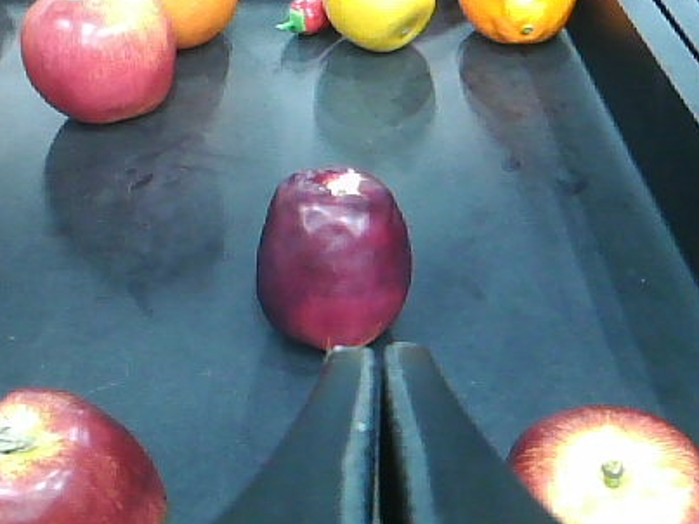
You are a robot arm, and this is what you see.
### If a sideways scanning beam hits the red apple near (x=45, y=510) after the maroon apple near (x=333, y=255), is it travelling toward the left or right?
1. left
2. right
1

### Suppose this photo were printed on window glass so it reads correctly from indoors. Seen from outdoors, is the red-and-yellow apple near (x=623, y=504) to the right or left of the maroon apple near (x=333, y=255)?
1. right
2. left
2

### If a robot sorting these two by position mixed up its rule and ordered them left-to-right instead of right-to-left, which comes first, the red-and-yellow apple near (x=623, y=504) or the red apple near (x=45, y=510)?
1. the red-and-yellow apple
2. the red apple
2

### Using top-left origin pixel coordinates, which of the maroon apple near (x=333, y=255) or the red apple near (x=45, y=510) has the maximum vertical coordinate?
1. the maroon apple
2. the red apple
2

